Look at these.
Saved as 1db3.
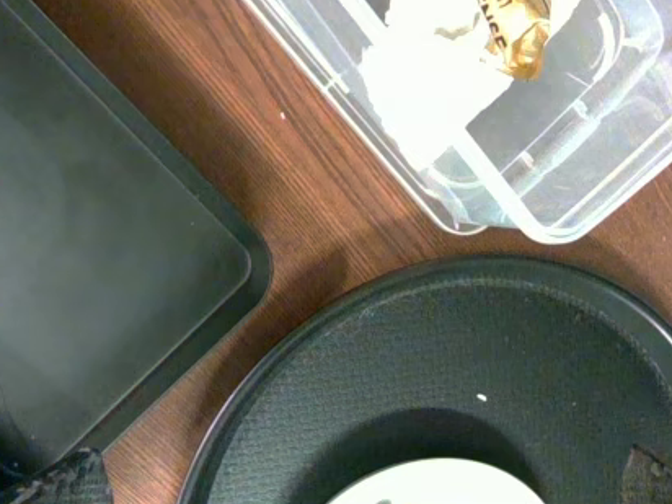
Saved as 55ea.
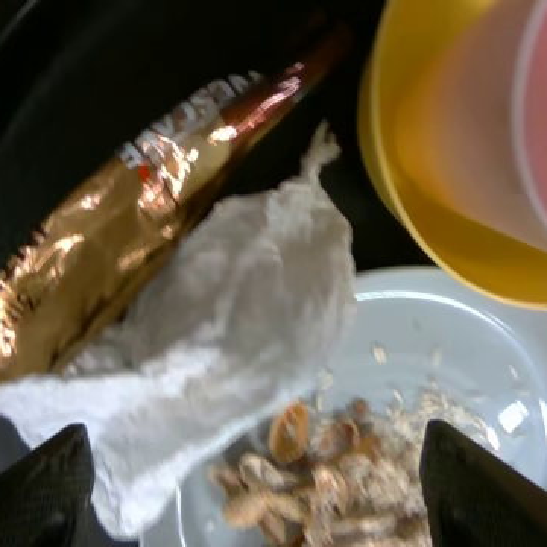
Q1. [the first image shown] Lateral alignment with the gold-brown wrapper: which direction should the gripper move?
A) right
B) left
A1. A

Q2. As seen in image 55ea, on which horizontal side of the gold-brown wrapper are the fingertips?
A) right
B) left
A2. A

